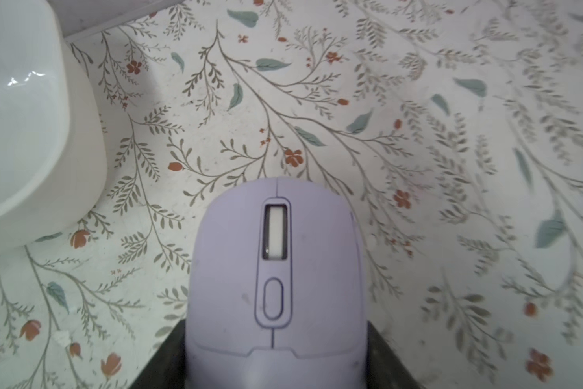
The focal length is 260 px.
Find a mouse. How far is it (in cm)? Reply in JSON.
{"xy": [276, 311], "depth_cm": 7.6}
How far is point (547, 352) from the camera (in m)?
0.178
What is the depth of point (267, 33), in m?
0.258
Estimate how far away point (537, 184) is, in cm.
22.0
